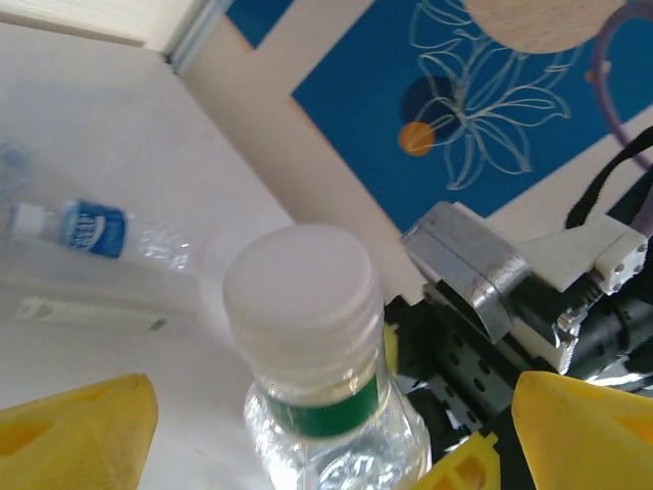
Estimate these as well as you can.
Operator: how long is the white-capped bottle at [89, 227]
I need it in metres. No need to be exact. Answer in JSON.
Robot: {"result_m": 0.18}
